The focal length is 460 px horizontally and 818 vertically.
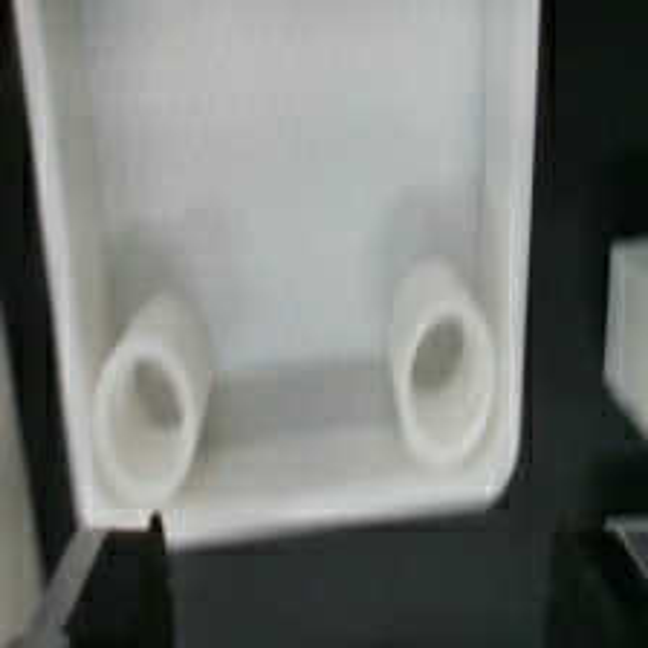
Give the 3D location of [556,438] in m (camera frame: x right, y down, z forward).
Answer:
(0.096, 0.028, 0.193)

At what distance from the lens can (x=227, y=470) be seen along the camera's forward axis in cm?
17.0

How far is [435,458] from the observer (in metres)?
0.154

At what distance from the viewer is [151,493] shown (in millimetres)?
153

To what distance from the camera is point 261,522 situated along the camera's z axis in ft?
0.511

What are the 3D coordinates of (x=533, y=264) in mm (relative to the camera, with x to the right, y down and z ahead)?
(80, -12, 179)

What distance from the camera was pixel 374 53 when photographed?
0.531ft

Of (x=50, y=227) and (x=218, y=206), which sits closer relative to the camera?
(x=50, y=227)

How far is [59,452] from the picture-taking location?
18.3cm

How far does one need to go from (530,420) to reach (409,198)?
7.6 cm

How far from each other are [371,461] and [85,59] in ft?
0.418

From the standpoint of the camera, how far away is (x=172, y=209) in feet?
0.551

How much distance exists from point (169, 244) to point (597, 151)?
16.1cm

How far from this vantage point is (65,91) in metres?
0.151

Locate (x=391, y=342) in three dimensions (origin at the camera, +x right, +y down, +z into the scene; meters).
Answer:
(0.023, 0.005, 0.164)

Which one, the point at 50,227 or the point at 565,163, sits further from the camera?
the point at 565,163

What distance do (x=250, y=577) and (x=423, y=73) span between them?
0.443ft

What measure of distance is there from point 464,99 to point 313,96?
2.13 inches

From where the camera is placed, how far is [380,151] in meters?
0.167

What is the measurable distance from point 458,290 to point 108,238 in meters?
0.126
